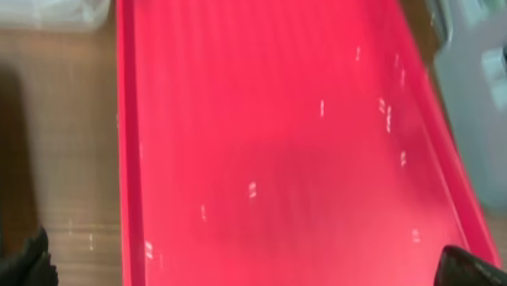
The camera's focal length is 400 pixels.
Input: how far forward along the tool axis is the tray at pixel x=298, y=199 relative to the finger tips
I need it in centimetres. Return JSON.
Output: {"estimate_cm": 19.0}
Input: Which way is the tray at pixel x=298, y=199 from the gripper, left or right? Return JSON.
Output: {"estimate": "right"}
